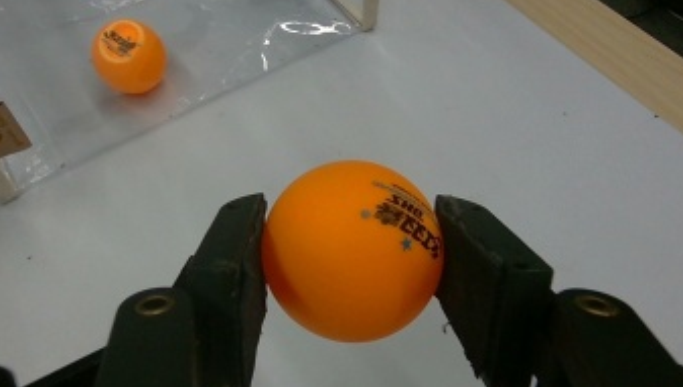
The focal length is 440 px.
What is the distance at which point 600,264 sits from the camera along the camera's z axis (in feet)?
0.77

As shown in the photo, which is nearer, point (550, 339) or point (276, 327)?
point (550, 339)

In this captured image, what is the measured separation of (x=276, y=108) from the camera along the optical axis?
26.4 centimetres

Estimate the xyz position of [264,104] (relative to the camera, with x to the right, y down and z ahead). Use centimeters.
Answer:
(-4.7, -5.4, 26.5)

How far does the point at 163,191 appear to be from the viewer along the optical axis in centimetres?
22.9

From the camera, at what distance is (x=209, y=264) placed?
6.9 centimetres

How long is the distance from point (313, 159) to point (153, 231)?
9.4cm

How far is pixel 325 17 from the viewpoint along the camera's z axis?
12.16 inches

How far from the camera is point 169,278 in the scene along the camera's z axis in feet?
0.67

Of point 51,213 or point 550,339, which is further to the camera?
point 51,213

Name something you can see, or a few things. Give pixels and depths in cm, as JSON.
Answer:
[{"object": "orange ball", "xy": [351, 252], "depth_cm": 7.0}]

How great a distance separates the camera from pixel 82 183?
0.741 ft

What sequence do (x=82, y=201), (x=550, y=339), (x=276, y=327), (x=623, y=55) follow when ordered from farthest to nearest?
(x=623, y=55), (x=82, y=201), (x=276, y=327), (x=550, y=339)

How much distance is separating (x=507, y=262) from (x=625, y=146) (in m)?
0.25

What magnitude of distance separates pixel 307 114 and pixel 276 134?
24 millimetres

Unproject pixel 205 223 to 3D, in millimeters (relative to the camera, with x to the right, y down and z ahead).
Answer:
(-70, 16, 222)

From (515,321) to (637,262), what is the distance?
20.9 cm

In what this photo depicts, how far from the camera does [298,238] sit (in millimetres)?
74
